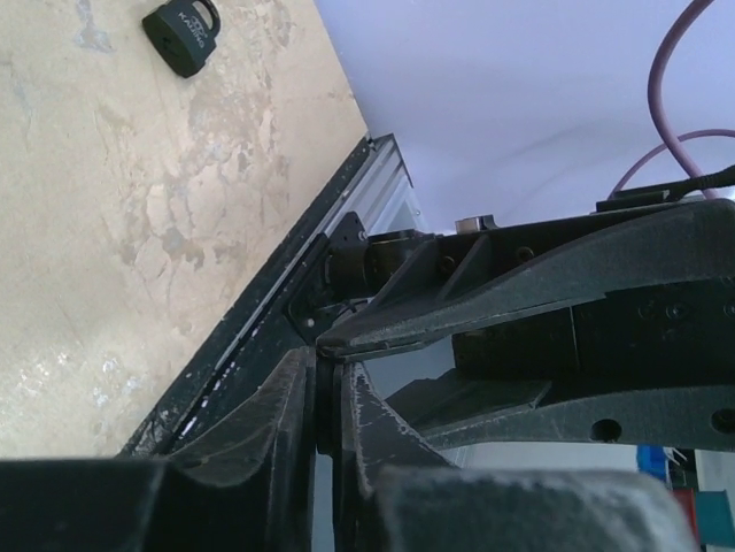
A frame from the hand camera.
(1) pixel (x=315, y=366) further from lens than pixel (x=373, y=407)
Answer yes or no.
Solution: Yes.
(2) Can you tell if pixel (x=35, y=444) is more than 20 centimetres away from the camera? Answer yes or no.
Solution: Yes.
(3) What's the depth of pixel (x=161, y=426) in this frame? In cm, please.
Solution: 39.8 centimetres.
(4) Quick one: depth of pixel (x=378, y=168)? In cm, please.
Solution: 75.4 centimetres.
(5) Could you work out the distance between pixel (x=378, y=168) and pixel (x=35, y=444)? In cm, please.
Solution: 56.8 centimetres.
(6) Pixel (x=670, y=235) vs pixel (x=1, y=202): is the first one farther from the camera? Answer yes or no.
Solution: No.
